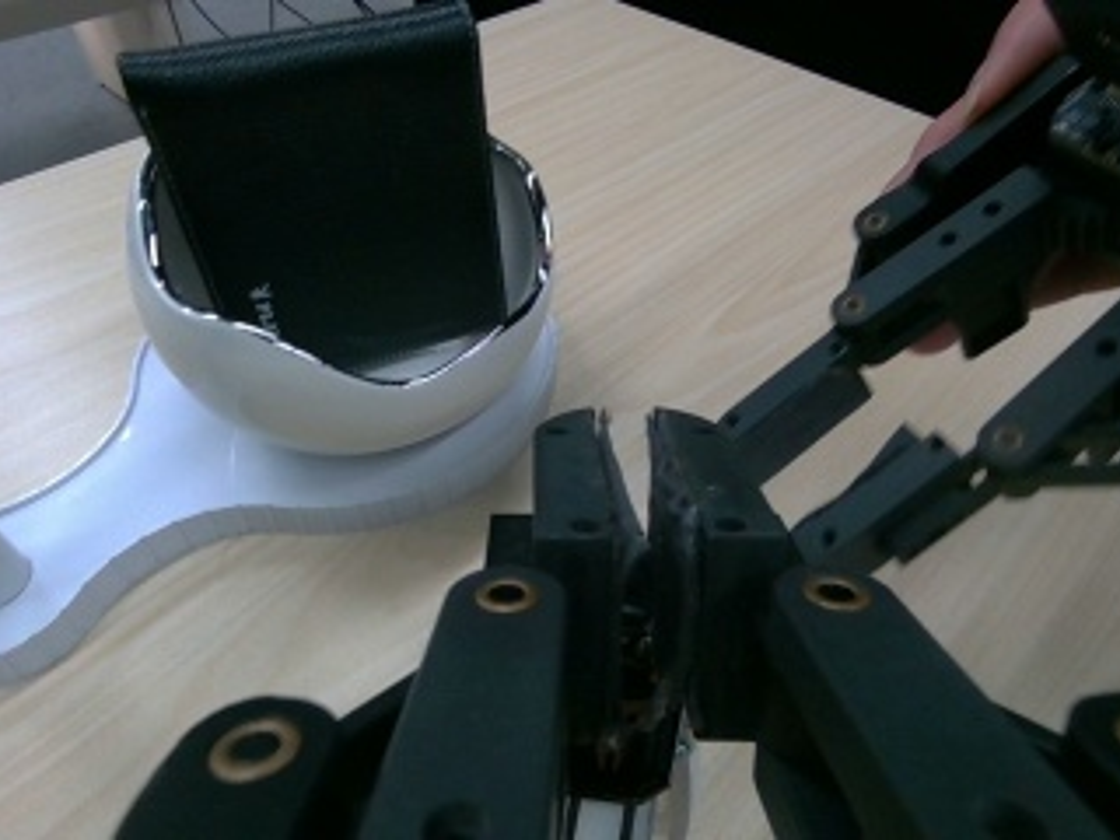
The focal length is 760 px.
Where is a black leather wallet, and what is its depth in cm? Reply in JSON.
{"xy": [313, 127], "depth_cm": 21.6}
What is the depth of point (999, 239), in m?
0.164
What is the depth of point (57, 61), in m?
1.941
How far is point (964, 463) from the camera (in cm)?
14.4
